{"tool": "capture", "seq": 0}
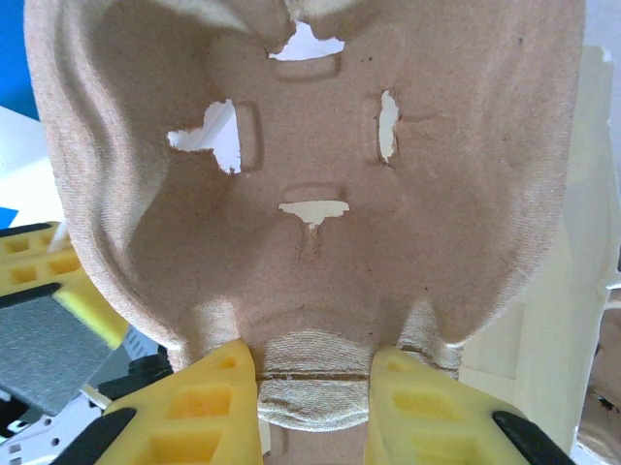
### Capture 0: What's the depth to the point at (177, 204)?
9.9 cm

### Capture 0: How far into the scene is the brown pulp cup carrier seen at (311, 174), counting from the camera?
10.8 cm

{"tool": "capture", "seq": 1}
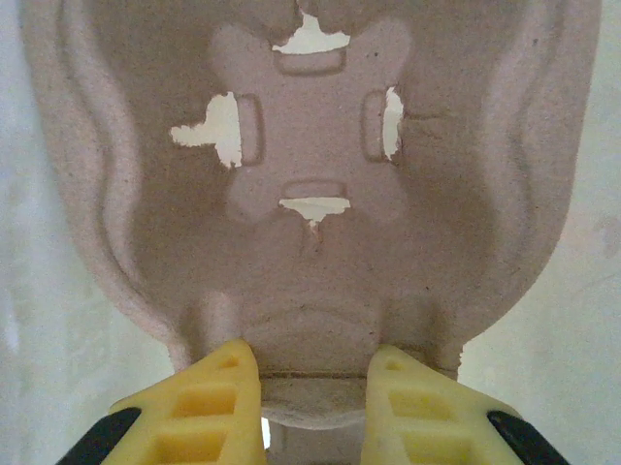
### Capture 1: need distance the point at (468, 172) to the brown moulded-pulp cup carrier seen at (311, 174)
4.2 cm

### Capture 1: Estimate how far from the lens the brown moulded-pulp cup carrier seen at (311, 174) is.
10.9 cm

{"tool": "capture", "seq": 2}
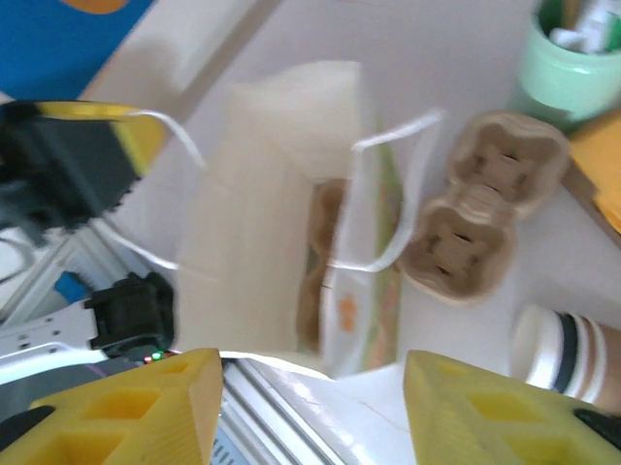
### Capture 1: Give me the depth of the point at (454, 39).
8.2 cm

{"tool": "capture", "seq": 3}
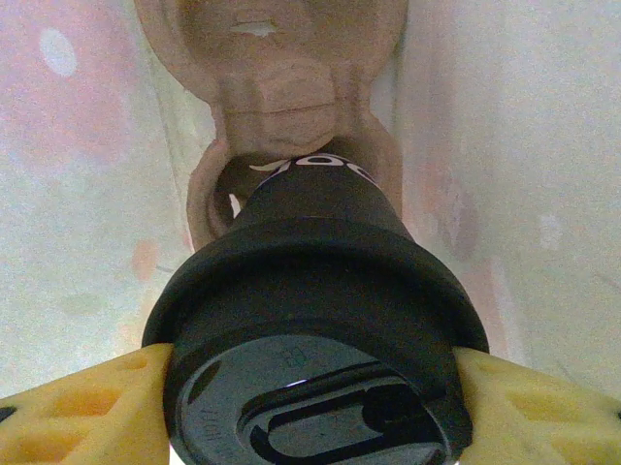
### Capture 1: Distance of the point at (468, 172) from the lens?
8.7 cm

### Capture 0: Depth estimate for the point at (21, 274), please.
13.3 cm

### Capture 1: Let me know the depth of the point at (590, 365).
20.7 cm

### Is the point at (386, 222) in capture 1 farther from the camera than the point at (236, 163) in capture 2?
no

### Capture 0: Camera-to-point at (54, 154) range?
7.7 cm

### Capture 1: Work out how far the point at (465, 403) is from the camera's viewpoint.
6.5 cm

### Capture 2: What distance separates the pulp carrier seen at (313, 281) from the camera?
45.0 cm

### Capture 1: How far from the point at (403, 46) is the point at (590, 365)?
21.1 cm

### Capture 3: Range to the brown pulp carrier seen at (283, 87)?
14.4 cm

